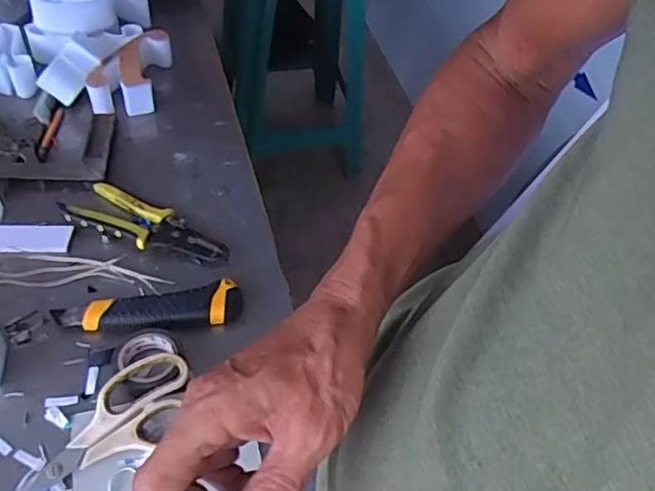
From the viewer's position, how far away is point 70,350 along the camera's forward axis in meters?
0.532

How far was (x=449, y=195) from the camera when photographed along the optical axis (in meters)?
0.381

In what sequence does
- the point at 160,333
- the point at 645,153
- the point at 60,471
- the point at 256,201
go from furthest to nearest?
the point at 256,201, the point at 160,333, the point at 60,471, the point at 645,153

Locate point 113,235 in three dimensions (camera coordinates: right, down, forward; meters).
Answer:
(-0.209, -0.009, 0.601)

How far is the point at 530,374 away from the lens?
25.7 cm

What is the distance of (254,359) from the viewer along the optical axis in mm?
284

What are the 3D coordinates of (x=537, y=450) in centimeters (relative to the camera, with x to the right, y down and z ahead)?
(8.2, 8.1, 24.0)

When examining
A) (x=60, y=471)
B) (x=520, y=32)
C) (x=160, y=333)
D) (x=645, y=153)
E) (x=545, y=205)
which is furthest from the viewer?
(x=160, y=333)

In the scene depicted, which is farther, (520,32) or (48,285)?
(48,285)

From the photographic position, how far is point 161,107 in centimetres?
74.5

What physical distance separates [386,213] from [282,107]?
5.178 feet

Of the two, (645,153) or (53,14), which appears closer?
(645,153)

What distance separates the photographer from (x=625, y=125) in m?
0.224

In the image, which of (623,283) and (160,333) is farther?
(160,333)

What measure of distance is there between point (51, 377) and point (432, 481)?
0.375m

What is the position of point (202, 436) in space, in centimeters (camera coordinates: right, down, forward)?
(-5.5, 8.3, 26.8)

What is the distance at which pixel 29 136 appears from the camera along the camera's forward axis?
0.678 meters

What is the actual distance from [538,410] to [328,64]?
179.4cm

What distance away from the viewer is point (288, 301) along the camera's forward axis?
0.595 meters

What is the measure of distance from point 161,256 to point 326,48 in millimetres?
1415

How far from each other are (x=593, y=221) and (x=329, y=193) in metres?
1.514

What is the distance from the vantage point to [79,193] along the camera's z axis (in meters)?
0.652

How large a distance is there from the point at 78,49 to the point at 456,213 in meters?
0.532
